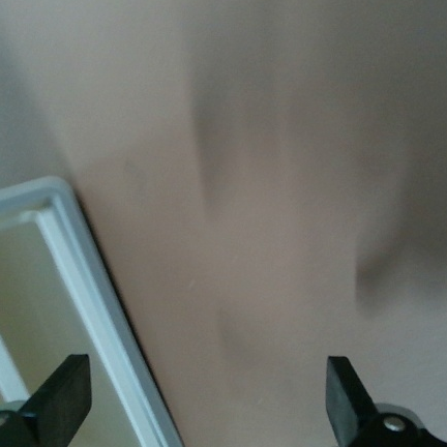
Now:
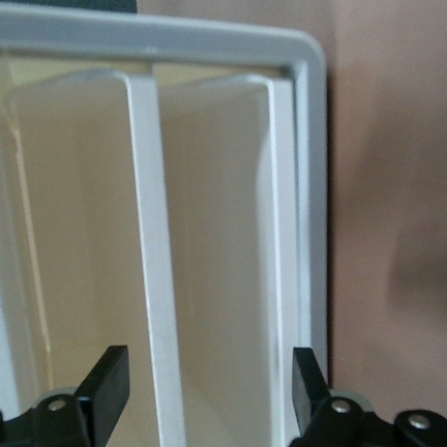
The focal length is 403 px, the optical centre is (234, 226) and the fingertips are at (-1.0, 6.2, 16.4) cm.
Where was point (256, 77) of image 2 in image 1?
[27, 213]
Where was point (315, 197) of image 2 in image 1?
[97, 273]
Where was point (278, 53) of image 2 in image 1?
[36, 195]
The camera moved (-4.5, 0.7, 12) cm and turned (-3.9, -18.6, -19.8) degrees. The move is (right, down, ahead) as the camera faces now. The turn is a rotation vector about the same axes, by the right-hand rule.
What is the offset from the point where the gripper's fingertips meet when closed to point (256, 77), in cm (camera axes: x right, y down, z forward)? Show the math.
Same point in image 1: (27, 213)
Lens distortion: small
Without the rotation = (27, 213) rotated by (3.9, 18.6, 19.8) degrees = (189, 146)
Parallax in y = 146 - 77 = 69 px
Pixels from centre = 146 - 226 = -80 px
Depth = (focal length × move down - pixels from centre × move ahead) / parallax = (403 × 0.7 - (-80) × 12) / 69 = (282.1 - (-960)) / 69 = 1242.1 / 69 = 18.0 cm
Right of the camera = (x - centre x) × depth / focal length = (256 - 234) × 18.0 / 403 = 1.0 cm
Down from the camera = (y - centre y) × depth / focal length = (77 - 226) × 18.0 / 403 = -6.7 cm
From the fingertips = (right, down, depth) - fingertips = (1.0, -6.7, 18.0) - (-1.0, 6.2, 16.4) = (2.0, -12.9, 1.6) cm
If I closed now, would that point be between the fingertips? no
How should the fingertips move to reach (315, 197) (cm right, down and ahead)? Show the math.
Same point in image 1: (97, 273)
Lens distortion: small
Without the rotation = (97, 273) rotated by (3.9, 18.6, 19.8) degrees = (228, 219)
Parallax in x = 228 - 315 = -87 px
Pixels from centre = 228 - 234 = -6 px
Depth = (focal length × move right - pixels from centre × move ahead) / parallax = (403 × (-4.5) - (-6) × 12) / (-87) = (-1813.5 - (-72)) / (-87) = -1741.5 / (-87) = 20.0 cm
Right of the camera = (x - centre x) × depth / focal length = (315 - 234) × 20.0 / 403 = 4.0 cm
Down from the camera = (y - centre y) × depth / focal length = (197 - 226) × 20.0 / 403 = -1.4 cm
From the fingertips = (right, down, depth) - fingertips = (4.0, -1.4, 20.0) - (-1.0, 6.2, 16.4) = (5.0, -7.6, 3.6) cm
If I closed now, would that point be between the fingertips? no
